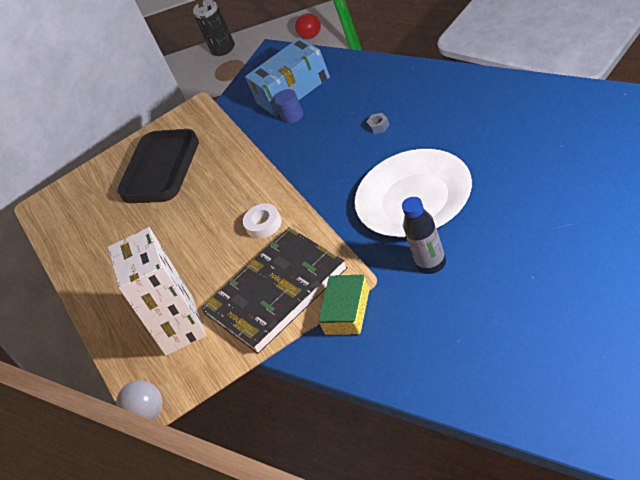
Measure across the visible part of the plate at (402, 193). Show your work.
Actual size ~ 18.9 cm
Edge pixels: (355, 206), (470, 176)
Size in the image = sqrt((470 - 355)**2 + (206 - 176)**2) = 119 px
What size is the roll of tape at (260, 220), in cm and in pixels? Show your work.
Actual size ~ 5.9 cm
Edge pixels: (246, 228), (278, 212)
Size in the image = sqrt((278 - 246)**2 + (228 - 212)**2) = 36 px
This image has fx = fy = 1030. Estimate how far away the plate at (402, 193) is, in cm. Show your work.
Distance from the camera = focal length * actual size / size in the image = 1030 * 18.9 / 119 = 163.6 cm
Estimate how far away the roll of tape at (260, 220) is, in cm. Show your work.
Distance from the camera = focal length * actual size / size in the image = 1030 * 5.9 / 36 = 168.8 cm
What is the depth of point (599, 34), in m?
2.36
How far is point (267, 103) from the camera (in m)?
1.90
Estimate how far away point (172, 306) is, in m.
1.53
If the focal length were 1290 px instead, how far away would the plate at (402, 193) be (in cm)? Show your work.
Distance from the camera = focal length * actual size / size in the image = 1290 * 18.9 / 119 = 204.9 cm
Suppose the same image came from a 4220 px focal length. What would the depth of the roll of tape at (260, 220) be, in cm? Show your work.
Distance from the camera = focal length * actual size / size in the image = 4220 * 5.9 / 36 = 691.6 cm
